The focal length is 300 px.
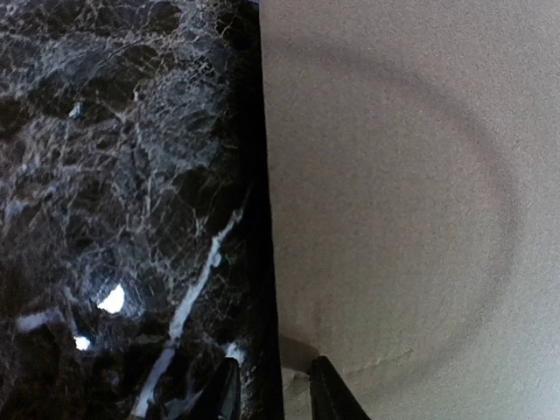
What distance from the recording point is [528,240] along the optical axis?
10.6 centimetres

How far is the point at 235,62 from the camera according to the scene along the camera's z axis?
9.8cm

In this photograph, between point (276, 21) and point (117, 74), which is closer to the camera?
point (117, 74)

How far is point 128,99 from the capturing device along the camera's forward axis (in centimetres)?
6.5

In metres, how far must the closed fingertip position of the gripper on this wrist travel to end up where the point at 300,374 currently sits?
0.019

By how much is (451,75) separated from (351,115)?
0.155ft

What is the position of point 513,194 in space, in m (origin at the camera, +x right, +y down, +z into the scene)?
(0.106, -0.007, 0.102)

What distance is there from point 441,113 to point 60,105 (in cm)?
11.8

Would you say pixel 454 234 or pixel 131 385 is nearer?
pixel 131 385

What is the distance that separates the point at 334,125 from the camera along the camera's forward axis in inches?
3.71

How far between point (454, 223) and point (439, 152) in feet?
0.092

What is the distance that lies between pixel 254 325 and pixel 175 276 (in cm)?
4.6

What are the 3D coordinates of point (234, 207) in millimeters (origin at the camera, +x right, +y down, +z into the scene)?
(-13, -1, 101)

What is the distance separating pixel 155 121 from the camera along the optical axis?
0.238ft

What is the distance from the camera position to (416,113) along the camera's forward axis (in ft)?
0.312

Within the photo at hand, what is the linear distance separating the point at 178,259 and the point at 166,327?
2.0 cm

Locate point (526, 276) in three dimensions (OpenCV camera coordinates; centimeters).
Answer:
(12.5, 3.2, 10.8)

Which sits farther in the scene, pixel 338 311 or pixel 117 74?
pixel 338 311

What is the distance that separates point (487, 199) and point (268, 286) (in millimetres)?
99

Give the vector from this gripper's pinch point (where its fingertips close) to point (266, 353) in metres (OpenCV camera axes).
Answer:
(-0.005, 0.008, 0.028)

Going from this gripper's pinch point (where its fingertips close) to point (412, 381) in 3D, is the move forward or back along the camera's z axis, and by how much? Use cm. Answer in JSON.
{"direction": "forward", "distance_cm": 1.8}

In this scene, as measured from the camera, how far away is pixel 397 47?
90 millimetres

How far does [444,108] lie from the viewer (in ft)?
0.313

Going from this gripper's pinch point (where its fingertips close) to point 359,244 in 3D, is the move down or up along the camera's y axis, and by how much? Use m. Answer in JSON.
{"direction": "up", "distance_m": 0.042}

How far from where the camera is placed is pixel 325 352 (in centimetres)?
10.4
